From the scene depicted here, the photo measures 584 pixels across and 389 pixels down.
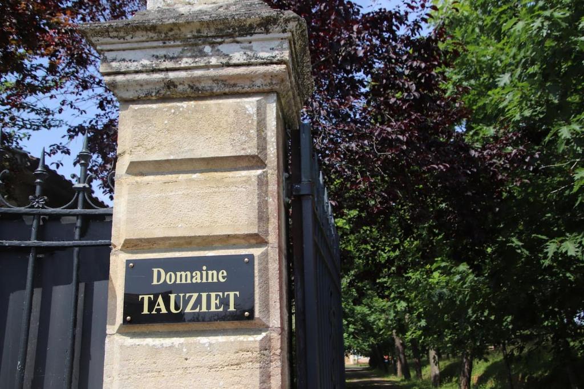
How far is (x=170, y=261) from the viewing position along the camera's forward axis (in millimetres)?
2281

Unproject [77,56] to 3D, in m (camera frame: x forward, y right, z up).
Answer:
(7.43, -2.87, 1.86)

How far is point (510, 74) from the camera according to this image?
995 centimetres

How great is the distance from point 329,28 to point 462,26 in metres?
6.74

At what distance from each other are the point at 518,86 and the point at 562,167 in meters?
1.46

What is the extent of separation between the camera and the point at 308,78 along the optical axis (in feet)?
9.90

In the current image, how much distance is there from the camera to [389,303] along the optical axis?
21500 millimetres

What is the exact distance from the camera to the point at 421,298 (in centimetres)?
1344

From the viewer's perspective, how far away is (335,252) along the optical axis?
4.30m

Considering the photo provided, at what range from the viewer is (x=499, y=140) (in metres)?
8.37

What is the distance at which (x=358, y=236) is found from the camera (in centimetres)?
1030

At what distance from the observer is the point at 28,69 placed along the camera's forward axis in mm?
7578

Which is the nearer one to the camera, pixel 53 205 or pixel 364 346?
pixel 53 205

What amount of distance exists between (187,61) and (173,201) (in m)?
0.64

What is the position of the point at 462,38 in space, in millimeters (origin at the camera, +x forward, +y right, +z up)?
(12492, 3847, 3519)

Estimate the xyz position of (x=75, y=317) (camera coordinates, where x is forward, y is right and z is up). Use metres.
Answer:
(2.59, -1.01, -0.58)

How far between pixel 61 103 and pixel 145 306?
688 centimetres

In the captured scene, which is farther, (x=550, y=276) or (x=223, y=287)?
(x=550, y=276)

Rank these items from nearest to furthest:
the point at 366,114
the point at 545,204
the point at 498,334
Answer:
the point at 366,114
the point at 545,204
the point at 498,334

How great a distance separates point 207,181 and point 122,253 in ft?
1.53

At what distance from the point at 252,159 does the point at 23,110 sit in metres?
6.61

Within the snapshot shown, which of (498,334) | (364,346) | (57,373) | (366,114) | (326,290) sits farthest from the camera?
(364,346)

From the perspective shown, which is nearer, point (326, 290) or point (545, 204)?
point (326, 290)
